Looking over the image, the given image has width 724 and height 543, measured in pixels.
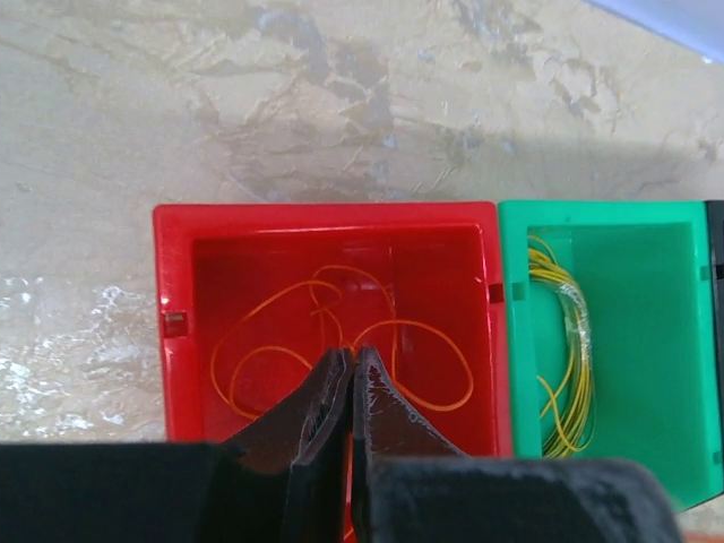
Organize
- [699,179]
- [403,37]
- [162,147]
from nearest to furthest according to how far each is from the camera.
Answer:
[162,147], [403,37], [699,179]

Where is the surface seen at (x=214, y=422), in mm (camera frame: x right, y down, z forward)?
(-64, 66, 213)

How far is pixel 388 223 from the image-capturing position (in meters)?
0.165

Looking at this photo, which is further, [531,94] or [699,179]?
[699,179]

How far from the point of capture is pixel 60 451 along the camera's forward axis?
0.110 ft

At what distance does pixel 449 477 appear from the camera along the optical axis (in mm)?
32

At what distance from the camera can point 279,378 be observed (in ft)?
0.738

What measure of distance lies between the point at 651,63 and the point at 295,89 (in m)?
0.257

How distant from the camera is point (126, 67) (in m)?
0.210

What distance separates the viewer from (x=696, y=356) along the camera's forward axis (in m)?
0.225

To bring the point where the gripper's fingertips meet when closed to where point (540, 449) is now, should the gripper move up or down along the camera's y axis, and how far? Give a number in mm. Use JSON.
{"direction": "down", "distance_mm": 42}

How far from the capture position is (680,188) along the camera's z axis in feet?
1.103

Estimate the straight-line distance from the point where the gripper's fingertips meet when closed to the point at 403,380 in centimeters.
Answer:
10.3

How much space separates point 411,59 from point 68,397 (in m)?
0.228

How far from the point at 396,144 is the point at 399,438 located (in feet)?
0.657

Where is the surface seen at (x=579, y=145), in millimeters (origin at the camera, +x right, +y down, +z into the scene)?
(138, -80, 302)

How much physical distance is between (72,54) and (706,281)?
11.78 inches

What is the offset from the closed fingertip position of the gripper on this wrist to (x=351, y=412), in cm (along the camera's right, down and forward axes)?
(0.0, 0.1, -5.2)

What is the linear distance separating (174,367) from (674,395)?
0.770ft

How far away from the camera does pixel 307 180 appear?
0.237 metres

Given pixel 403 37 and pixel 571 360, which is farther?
pixel 571 360

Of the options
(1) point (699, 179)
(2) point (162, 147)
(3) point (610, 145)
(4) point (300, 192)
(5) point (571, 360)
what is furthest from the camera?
(1) point (699, 179)

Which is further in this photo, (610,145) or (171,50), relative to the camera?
(610,145)

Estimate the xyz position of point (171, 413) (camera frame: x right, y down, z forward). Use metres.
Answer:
(-0.055, 0.041, 0.140)

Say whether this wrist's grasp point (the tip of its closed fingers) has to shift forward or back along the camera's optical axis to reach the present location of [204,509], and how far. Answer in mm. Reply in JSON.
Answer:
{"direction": "back", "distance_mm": 116}

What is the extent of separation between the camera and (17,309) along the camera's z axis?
19.3 centimetres

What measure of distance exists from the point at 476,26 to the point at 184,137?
17.5cm
